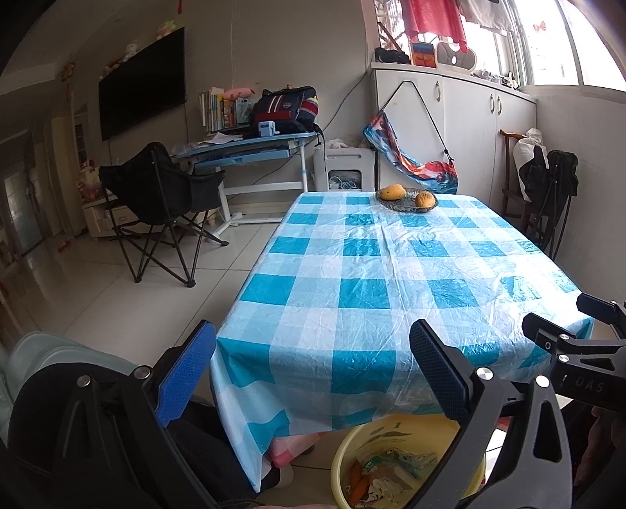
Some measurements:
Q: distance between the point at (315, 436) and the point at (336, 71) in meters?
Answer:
1.717 meters
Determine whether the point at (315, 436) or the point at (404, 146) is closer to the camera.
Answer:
the point at (315, 436)
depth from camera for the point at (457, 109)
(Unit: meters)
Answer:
1.017 meters
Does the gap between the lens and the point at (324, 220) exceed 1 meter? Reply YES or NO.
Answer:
NO
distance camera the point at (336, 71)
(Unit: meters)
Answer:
1.212 meters
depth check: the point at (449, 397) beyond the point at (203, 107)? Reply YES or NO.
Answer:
NO
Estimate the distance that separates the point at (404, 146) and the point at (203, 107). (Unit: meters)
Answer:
1.273 meters
